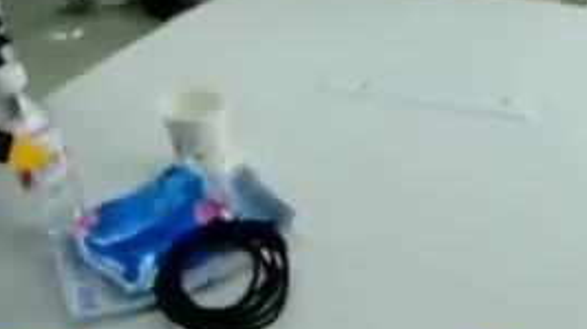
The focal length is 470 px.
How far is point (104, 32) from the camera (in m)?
3.46
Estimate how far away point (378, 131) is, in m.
0.54
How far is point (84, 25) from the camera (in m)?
3.76
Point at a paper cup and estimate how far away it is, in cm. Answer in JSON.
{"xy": [195, 111], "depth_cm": 49.3}
